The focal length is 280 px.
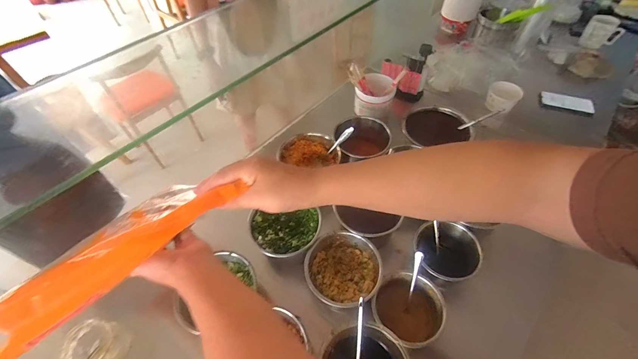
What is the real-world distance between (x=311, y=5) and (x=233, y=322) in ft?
2.42

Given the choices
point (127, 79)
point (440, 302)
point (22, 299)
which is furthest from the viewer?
point (127, 79)

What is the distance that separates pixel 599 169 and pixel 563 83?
128.2 centimetres

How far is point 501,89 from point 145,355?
120.9cm

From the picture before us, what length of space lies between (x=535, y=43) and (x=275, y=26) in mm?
992

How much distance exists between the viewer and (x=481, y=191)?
27.3 cm

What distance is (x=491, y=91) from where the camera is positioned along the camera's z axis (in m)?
0.92

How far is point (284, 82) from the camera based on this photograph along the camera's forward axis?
4.316 feet

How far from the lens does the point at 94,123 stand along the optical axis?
5.391 ft

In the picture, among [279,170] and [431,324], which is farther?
[431,324]

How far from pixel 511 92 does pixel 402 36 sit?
0.70 metres

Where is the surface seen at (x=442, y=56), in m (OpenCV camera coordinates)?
(0.453, -0.452, 1.041)

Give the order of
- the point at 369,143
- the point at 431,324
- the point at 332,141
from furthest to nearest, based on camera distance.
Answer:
the point at 369,143
the point at 332,141
the point at 431,324

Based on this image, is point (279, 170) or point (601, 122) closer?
point (279, 170)

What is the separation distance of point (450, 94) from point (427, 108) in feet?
0.67

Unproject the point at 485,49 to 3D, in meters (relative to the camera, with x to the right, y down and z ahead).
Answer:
(0.576, -0.449, 0.981)

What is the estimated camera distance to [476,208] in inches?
11.29

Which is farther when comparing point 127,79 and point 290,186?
point 127,79

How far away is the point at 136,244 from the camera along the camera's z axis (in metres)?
0.28

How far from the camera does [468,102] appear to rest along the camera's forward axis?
0.97m

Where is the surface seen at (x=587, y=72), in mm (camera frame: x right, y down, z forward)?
(936, -371, 988)

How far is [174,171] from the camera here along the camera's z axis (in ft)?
5.92

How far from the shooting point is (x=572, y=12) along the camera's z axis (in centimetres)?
121.4
